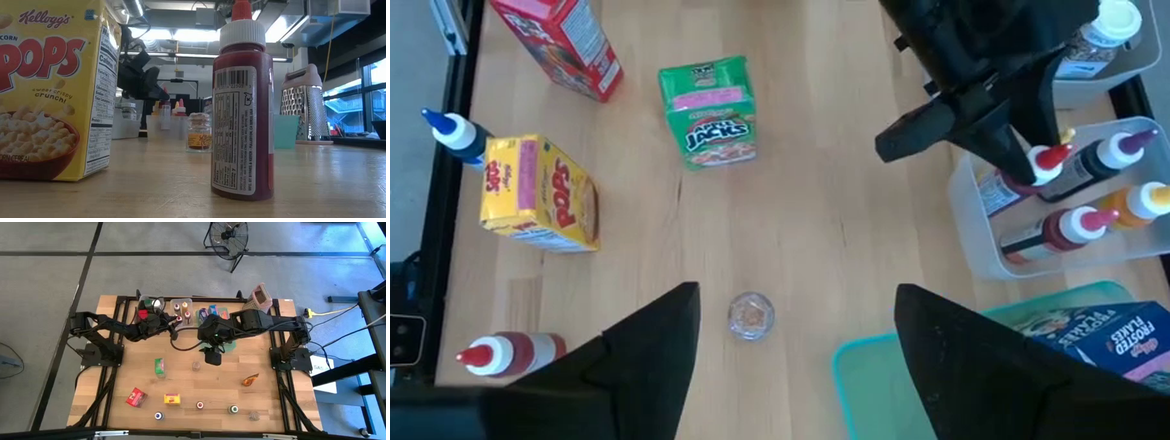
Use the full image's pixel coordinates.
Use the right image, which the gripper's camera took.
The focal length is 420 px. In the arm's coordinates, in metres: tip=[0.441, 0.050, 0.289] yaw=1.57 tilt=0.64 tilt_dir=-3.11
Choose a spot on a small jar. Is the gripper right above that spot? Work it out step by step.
Small jar: at (751, 314)
Going straight down, the gripper lands at: (780, 339)
Gap right in the image: about -0.026 m
Gap up in the image: about 0.018 m
Image right, in the arm's axes = (cos(yaw), sin(yaw)) = (cos(1.57), sin(1.57)) = (0.001, 1.000)
Image up, in the arm's axes = (-sin(yaw), cos(yaw)) = (-1.000, 0.001)
Move = gap right * image right + gap up * image up = -0.026 * (0.001, 1.000) + 0.018 * (-1.000, 0.001) = (-0.018, -0.026) m
New position = tip + move = (0.441, 0.050) + (-0.018, -0.026) = (0.423, 0.024) m
Length of the move = sqrt((-0.018)^2 + (-0.026)^2) = 0.032 m
Lined up (within 0.02 m)? 0.032 >= 0.02, so no
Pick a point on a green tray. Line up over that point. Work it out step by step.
Green tray: at (870, 375)
Going straight down, the gripper lands at: (780, 339)
Gap right in the image: about 0.083 m
Gap up in the image: about -0.033 m
Image right, in the arm's axes = (cos(yaw), sin(yaw)) = (cos(1.57), sin(1.57)) = (0.001, 1.000)
Image up, in the arm's axes = (-sin(yaw), cos(yaw)) = (-1.000, 0.001)
Move = gap right * image right + gap up * image up = 0.083 * (0.001, 1.000) + (-0.033) * (-1.000, 0.001) = (0.033, 0.083) m
New position = tip + move = (0.441, 0.050) + (0.033, 0.083) = (0.474, 0.133) m
Length of the move = sqrt(0.033^2 + 0.083^2) = 0.089 m
Already lined up (within 0.02 m)? 0.089 >= 0.02, so no
